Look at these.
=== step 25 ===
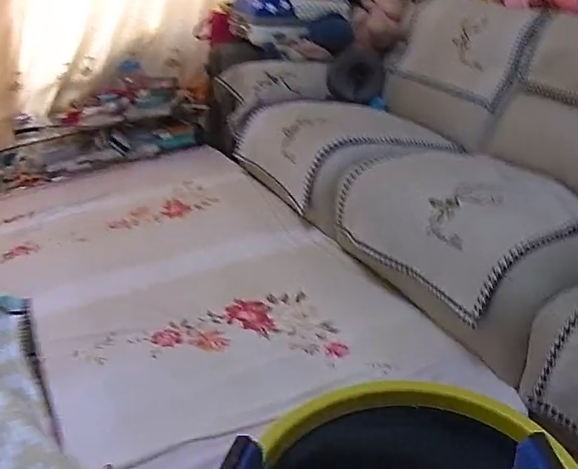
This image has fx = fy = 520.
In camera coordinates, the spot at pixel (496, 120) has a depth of one hundred sixty-two centimetres.
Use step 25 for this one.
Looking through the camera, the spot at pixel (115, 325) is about one hundred twenty-two centimetres away.
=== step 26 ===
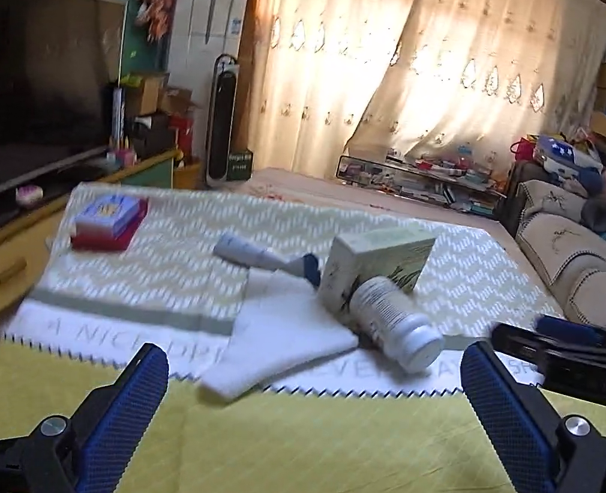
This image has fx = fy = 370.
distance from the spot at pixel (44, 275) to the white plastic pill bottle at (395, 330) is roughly thirty-three centimetres
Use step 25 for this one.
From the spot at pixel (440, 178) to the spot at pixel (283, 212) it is sixty-five centimetres.
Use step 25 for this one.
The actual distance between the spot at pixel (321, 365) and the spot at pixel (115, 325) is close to fifty-two centimetres.
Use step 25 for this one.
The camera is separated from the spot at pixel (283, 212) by one hundred seventy-seven centimetres.
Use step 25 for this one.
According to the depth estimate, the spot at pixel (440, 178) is one hundred twenty-five centimetres from the camera.
